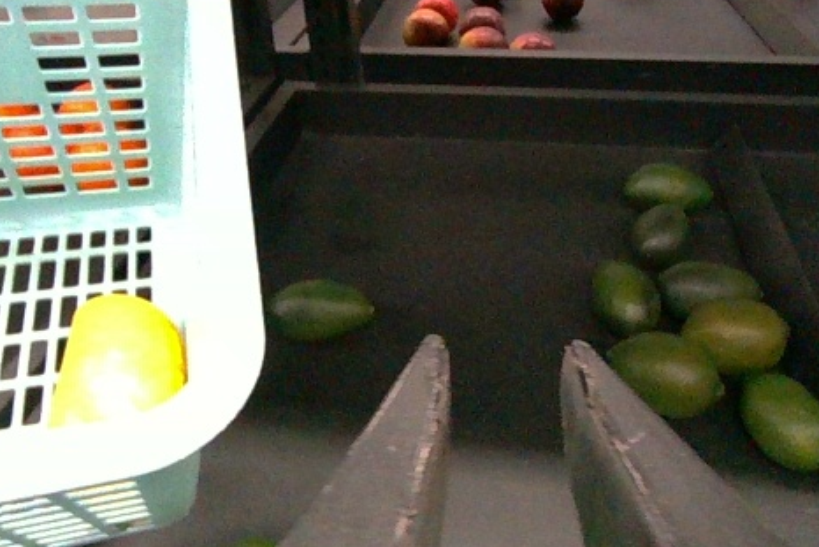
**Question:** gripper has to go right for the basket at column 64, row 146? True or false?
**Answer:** False.

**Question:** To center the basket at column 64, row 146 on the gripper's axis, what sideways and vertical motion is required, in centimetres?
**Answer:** 23.1 left and 10.3 down

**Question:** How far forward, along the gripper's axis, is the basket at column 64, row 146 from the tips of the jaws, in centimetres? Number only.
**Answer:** 29.1

